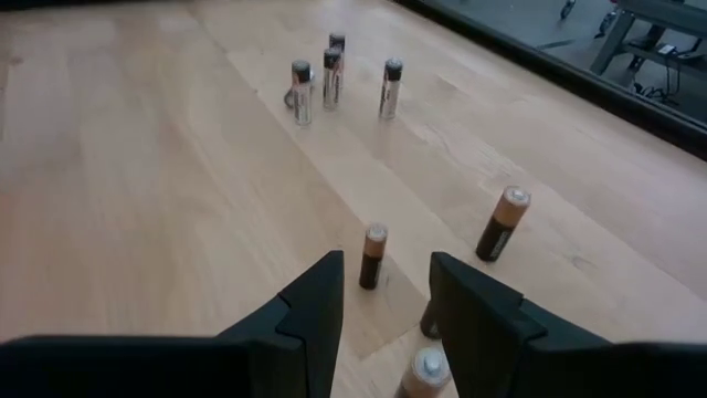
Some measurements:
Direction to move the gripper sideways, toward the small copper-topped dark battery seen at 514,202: right.
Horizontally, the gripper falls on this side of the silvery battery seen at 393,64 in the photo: left
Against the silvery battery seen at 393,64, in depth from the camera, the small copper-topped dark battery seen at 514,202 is closer.
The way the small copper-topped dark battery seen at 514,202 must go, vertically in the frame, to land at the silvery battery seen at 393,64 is up.
